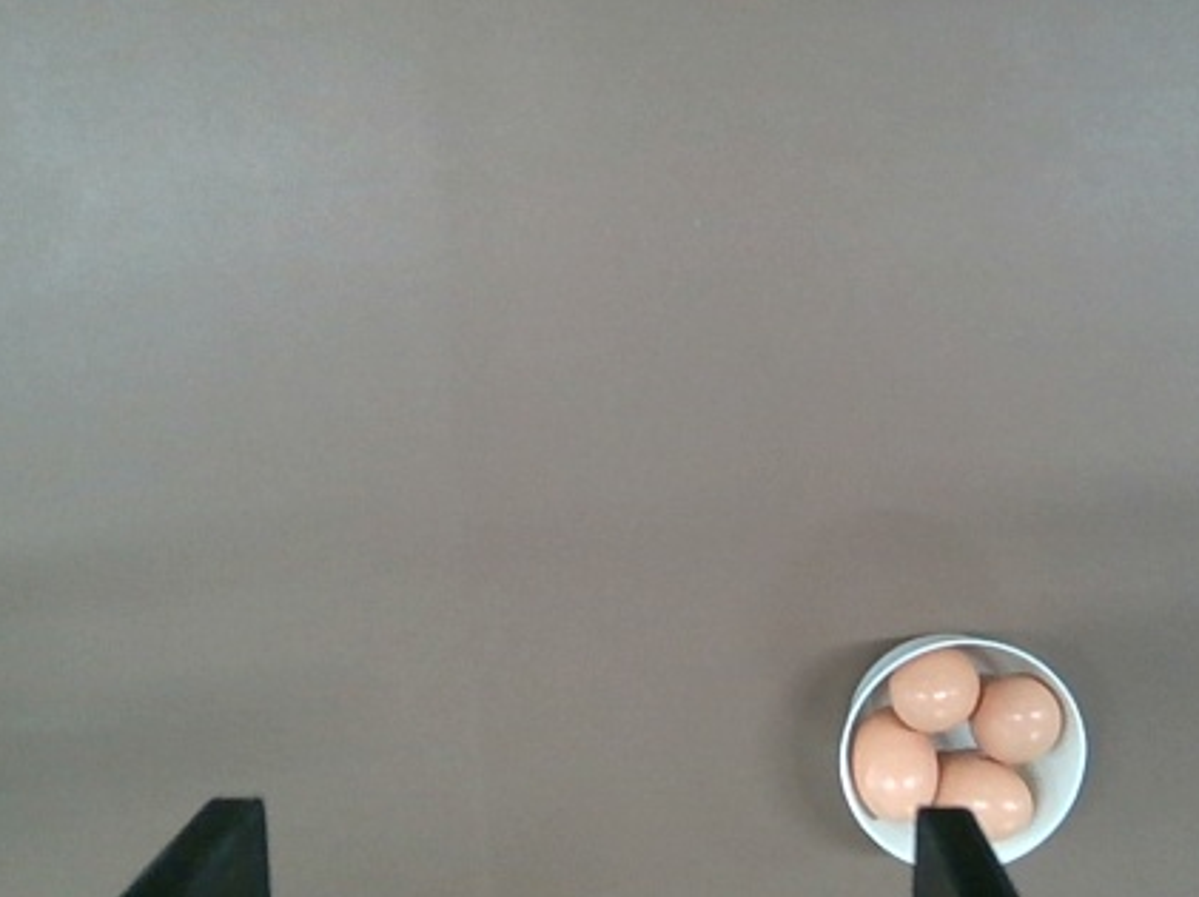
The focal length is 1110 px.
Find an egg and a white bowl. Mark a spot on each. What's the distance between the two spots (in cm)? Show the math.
Egg: pixel (889, 758), depth ≈ 52.4 cm
White bowl: pixel (1055, 778), depth ≈ 53.4 cm
Offset across the image ≈ 8.3 cm
Depth offset = 53.4 − 52.4 = 1.0 cm
Distance = √(offset across the image² + depth offset²) = √(8.3² + 1.0²) = 8.4 cm
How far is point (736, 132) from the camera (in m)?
0.533
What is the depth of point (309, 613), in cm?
56.5
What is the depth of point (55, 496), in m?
0.558
